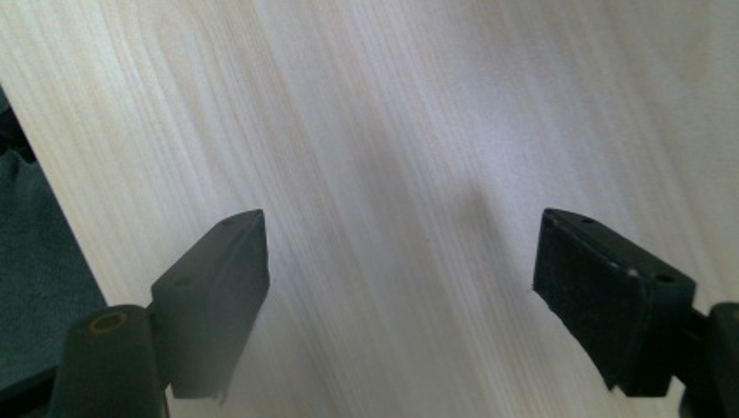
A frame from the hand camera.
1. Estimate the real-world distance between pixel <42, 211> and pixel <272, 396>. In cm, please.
23.5
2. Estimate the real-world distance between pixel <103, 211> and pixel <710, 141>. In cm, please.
23.1
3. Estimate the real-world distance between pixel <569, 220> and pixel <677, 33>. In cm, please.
9.1
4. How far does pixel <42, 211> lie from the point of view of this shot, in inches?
10.6
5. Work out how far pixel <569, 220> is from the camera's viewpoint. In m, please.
0.088
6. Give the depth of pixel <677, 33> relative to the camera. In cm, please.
12.6
